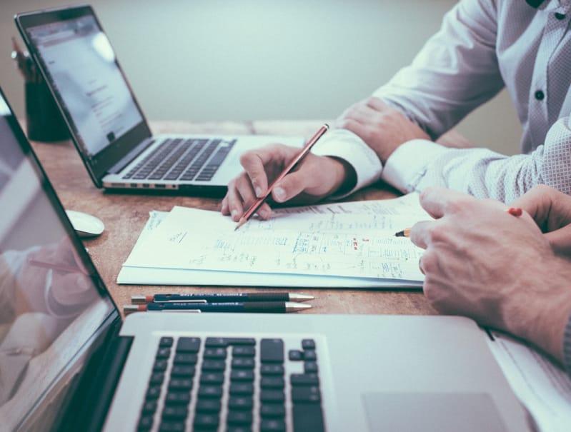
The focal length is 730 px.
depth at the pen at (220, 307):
55 cm
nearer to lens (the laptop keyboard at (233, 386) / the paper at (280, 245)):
The laptop keyboard
